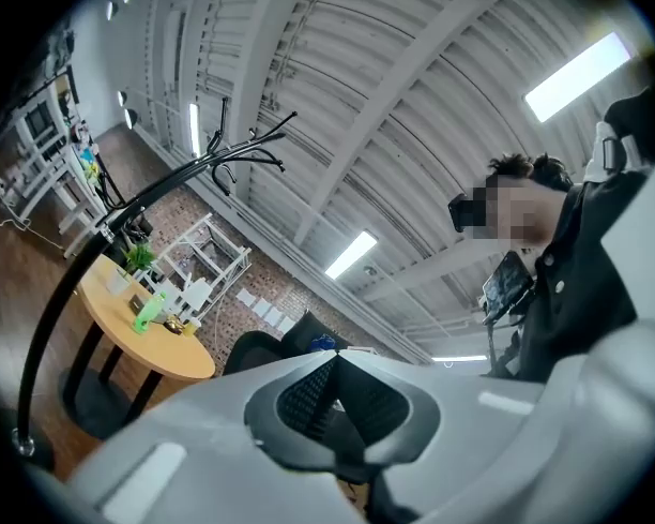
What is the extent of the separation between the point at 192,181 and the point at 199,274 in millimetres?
2307

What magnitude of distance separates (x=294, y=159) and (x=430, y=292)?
9.622 feet

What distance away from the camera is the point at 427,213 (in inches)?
65.88

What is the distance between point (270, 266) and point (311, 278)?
859 millimetres

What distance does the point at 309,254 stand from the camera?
3338mm

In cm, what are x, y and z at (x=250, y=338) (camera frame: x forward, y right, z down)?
(36.1, -19.2, 18.8)

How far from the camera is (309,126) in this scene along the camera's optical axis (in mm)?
1654

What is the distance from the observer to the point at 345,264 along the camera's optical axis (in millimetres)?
2121

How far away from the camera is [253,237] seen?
10.216 ft

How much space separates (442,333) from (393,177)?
9.767ft

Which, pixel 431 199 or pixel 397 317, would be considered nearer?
pixel 431 199

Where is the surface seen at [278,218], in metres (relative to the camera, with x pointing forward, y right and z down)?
(3.167, -0.985, -0.891)

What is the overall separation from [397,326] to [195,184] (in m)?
5.676

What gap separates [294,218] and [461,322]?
3.467 m

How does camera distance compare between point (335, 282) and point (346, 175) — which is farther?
point (335, 282)

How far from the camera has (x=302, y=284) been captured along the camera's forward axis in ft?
10.452

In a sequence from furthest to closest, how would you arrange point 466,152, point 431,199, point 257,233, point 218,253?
point 257,233 → point 218,253 → point 431,199 → point 466,152

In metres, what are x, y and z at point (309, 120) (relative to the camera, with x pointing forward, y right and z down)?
(1.591, -0.221, -1.691)

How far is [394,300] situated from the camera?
115.59 inches

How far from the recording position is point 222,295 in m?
2.462

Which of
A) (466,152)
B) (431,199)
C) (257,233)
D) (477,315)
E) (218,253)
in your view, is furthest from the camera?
(257,233)

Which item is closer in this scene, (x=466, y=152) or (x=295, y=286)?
(x=466, y=152)

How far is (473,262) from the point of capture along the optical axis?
1.416m
